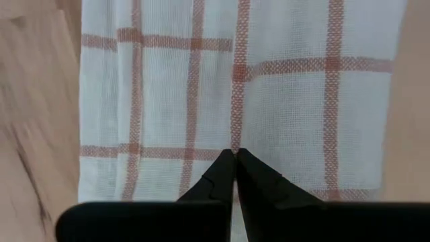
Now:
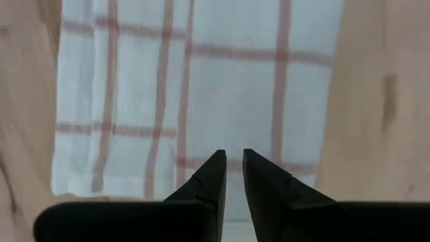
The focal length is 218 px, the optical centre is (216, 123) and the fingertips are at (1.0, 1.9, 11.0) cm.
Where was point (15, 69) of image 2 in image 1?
[34, 64]
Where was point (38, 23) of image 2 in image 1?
[55, 8]
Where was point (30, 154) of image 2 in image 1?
[54, 154]
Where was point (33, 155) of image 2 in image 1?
[57, 155]
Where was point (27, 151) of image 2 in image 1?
[51, 151]
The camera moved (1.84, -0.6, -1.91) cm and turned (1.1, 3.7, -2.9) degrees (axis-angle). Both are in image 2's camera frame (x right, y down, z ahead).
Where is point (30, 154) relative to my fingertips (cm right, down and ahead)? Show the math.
Match in image 1: (54, 154)
Lens distortion: small
With the camera's turn undone = (54, 154) rotated by (-1.1, -3.7, 2.9) degrees = (29, 151)
Shift in y = 151 − 154 = -3 px, too small to triangulate
Estimated depth ≈ 15.0 cm
Right of the camera ≈ -13.0 cm
Down from the camera ≈ 2.2 cm
Offset = (right, down, depth) − fingertips = (-13.0, 2.2, 15.0) − (1.0, 1.9, 11.0) = (-14.0, 0.3, 4.0) cm
Between the fingers? no
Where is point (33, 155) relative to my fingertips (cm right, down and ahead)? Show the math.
Match in image 1: (57, 155)
Lens distortion: small
With the camera's turn undone = (57, 155) rotated by (-1.1, -3.7, 2.9) degrees = (32, 152)
Shift in y = 152 − 155 = -3 px, too small to triangulate
Estimated depth ≈ 15.1 cm
Right of the camera ≈ -12.9 cm
Down from the camera ≈ 2.3 cm
Offset = (right, down, depth) − fingertips = (-12.9, 2.3, 15.1) − (1.0, 1.9, 11.0) = (-13.9, 0.4, 4.1) cm
Between the fingers? no
